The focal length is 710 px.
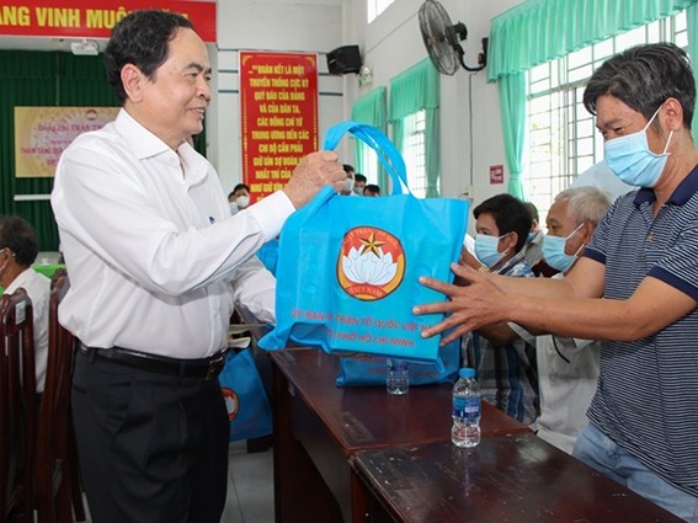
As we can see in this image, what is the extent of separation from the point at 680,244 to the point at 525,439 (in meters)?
0.50

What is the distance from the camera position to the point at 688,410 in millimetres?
1237

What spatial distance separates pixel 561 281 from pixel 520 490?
21.5 inches

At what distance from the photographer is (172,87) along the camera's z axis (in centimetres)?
155

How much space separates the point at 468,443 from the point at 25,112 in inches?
448

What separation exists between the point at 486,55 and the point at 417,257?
199 inches

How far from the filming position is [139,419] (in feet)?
4.98

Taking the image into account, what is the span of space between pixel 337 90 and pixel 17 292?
28.9 ft

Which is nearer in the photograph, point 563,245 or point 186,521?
point 186,521

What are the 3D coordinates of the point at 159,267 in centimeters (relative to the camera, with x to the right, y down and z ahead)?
(-35, 1, 133)

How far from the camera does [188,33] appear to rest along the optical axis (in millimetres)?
1584

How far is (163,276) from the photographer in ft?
4.36

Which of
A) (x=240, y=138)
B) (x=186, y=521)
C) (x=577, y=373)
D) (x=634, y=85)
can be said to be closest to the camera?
(x=634, y=85)

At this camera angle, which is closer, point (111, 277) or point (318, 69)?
point (111, 277)

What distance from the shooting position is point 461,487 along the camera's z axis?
3.95 feet

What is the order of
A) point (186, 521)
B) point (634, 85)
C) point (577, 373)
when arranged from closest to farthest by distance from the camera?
point (634, 85) < point (186, 521) < point (577, 373)

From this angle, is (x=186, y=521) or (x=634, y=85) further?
(x=186, y=521)

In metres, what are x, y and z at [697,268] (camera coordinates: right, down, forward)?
(0.60, 0.01, 1.20)

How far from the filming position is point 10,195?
36.9 ft

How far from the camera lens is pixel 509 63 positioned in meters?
5.56

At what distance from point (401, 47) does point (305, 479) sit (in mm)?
6501

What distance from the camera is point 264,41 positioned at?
9965mm

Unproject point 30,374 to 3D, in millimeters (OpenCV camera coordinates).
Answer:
(-952, 338, 2146)
